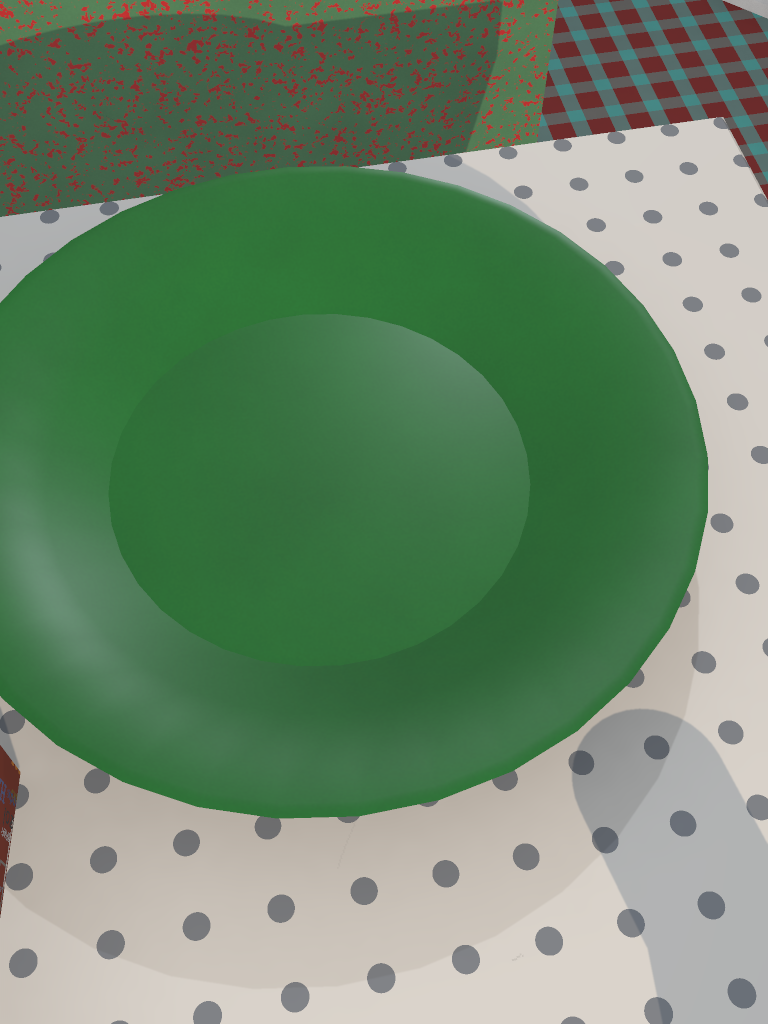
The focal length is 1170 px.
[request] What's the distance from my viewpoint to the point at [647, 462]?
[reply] ~27.9 cm
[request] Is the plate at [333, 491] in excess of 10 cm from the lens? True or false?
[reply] true
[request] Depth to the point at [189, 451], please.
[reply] ~29.4 cm
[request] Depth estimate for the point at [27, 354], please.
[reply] ~29.5 cm
